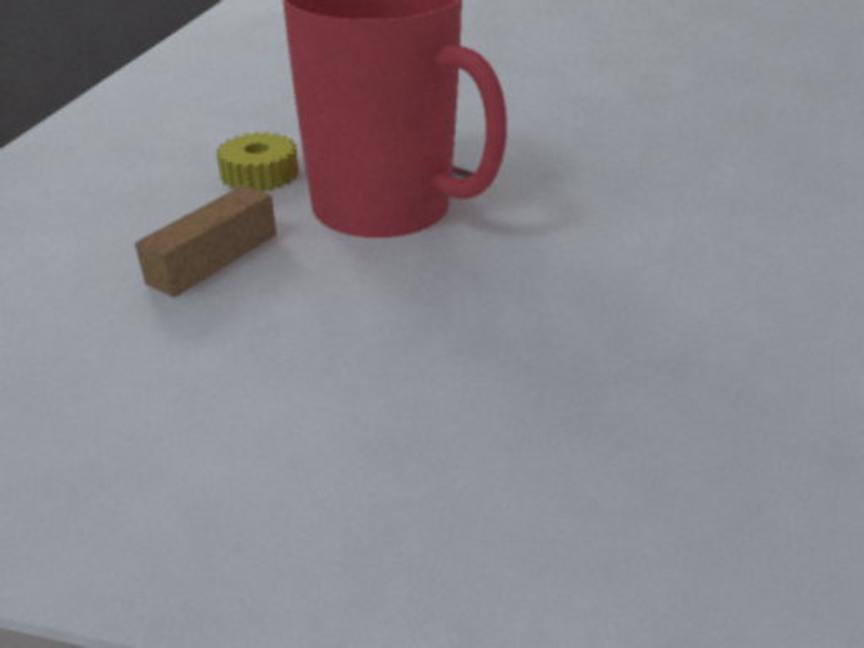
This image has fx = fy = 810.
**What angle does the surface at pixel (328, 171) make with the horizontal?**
Around 87 degrees

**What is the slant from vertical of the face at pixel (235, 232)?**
Around 0 degrees

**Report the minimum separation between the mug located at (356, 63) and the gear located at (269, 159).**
Around 1.8 cm

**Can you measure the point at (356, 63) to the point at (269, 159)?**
Around 11.2 cm

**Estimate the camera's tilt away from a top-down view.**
Around 53 degrees

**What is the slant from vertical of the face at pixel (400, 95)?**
Around 2 degrees

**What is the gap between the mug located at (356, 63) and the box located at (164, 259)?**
Around 2.4 cm

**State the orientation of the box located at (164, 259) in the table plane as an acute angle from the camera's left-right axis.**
Around 55 degrees

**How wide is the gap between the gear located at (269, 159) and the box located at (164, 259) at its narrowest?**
Around 3.5 cm

